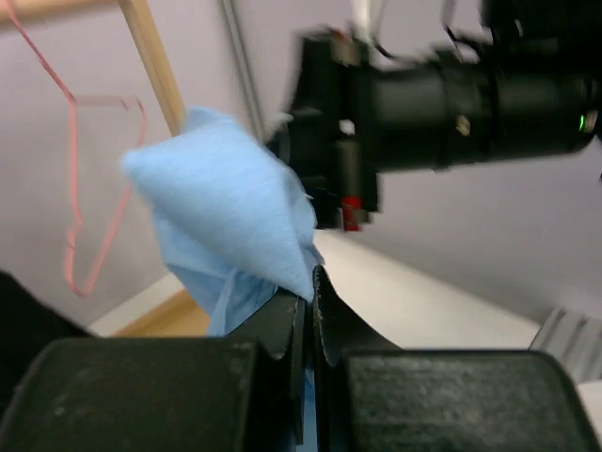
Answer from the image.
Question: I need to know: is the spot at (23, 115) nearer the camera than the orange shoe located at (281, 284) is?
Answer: no orange shoe in view

Question: At what distance from the camera does the shirt located at (226, 198) appear? (in centimetres)
Answer: approx. 11 cm

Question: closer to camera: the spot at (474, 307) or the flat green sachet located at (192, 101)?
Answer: no flat green sachet in view

